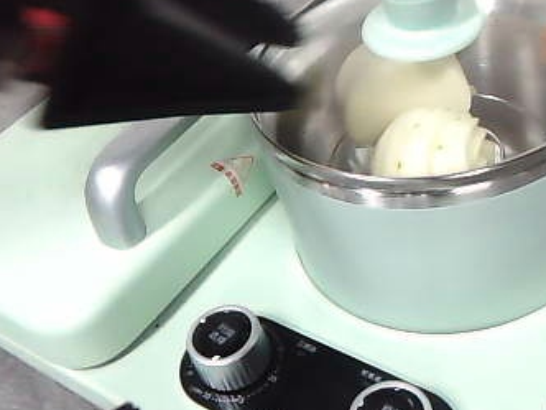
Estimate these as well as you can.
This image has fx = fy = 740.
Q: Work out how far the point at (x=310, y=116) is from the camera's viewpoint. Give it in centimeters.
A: around 35.5cm
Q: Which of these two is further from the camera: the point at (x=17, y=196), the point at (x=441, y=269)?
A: the point at (x=17, y=196)
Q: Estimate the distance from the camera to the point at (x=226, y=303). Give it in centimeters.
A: around 36.1cm
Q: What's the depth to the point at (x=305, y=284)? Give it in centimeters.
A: around 36.0cm
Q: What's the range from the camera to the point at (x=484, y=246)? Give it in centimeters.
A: around 28.0cm
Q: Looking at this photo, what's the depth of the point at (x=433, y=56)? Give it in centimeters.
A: around 28.8cm
